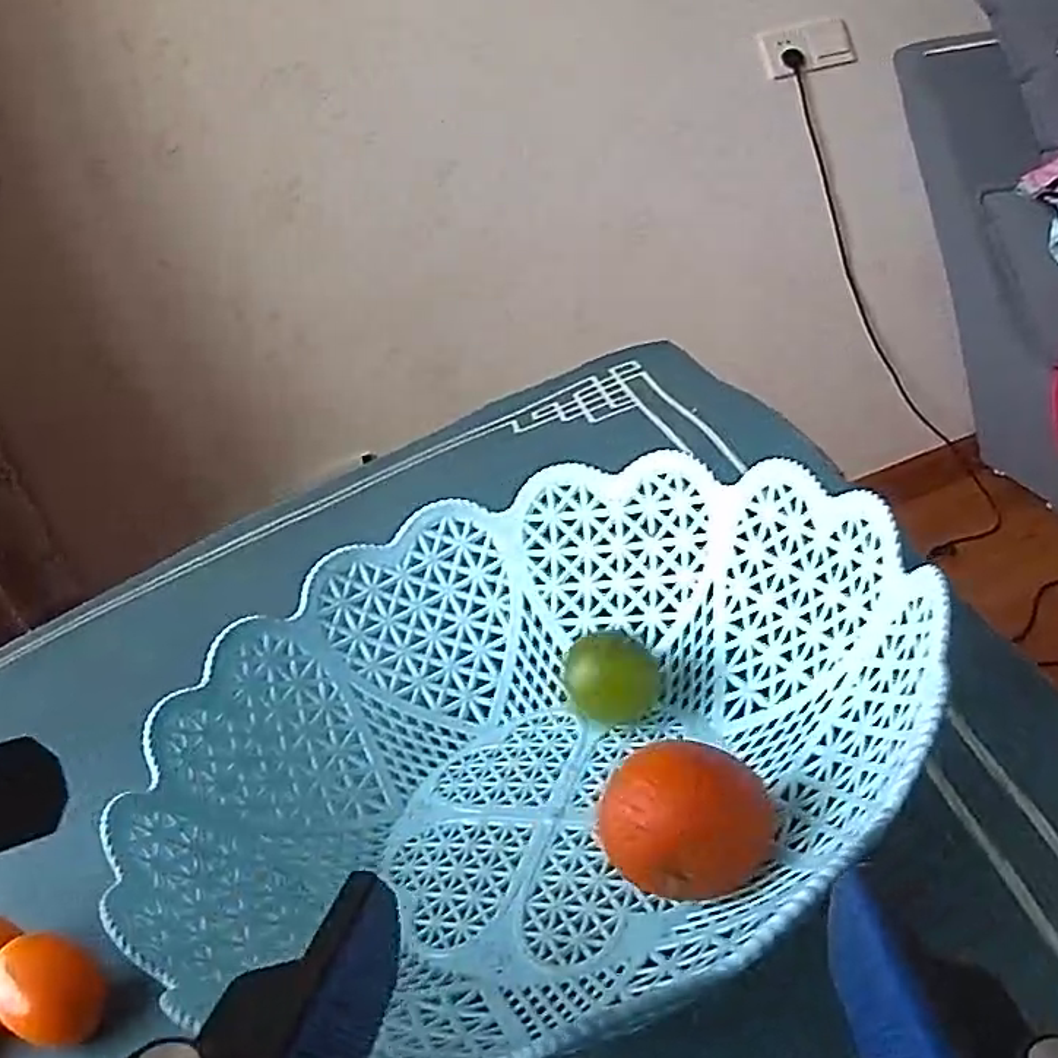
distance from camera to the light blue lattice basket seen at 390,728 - 0.286 metres
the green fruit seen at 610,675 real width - 0.027 metres
